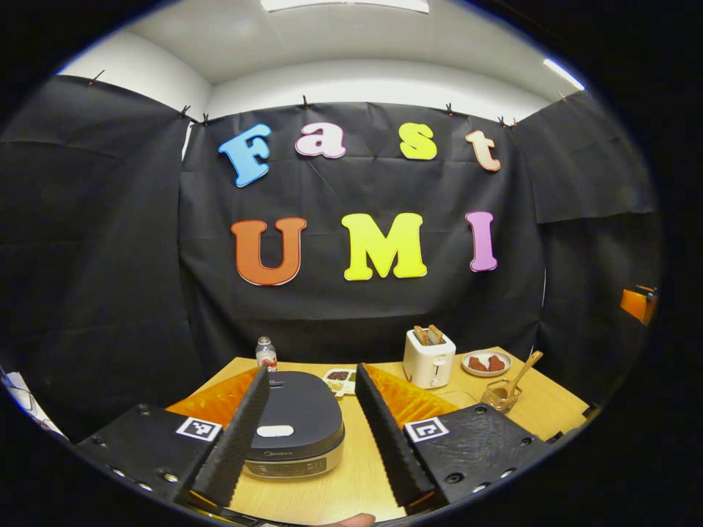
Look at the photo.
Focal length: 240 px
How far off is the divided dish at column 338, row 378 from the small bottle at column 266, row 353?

27.1cm

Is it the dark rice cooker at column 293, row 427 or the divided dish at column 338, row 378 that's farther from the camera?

the divided dish

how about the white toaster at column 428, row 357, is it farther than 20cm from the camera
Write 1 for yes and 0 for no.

1

